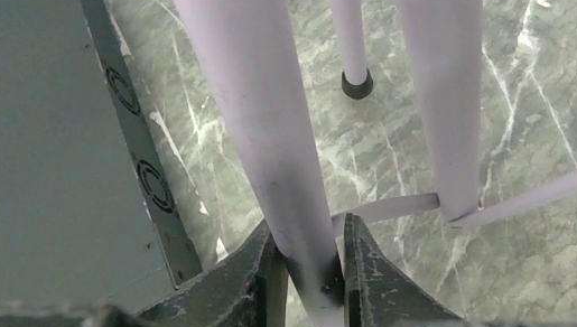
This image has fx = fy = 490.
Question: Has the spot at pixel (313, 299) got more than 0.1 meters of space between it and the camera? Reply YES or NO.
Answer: YES.

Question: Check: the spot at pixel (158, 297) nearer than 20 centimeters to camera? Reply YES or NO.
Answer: NO.

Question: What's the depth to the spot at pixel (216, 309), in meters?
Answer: 0.078 meters.

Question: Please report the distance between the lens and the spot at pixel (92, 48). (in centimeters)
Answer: 33.8 centimeters.

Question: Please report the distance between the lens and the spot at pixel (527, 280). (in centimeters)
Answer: 24.2 centimeters.

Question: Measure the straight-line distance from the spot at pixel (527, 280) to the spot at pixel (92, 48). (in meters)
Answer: 0.306 meters.

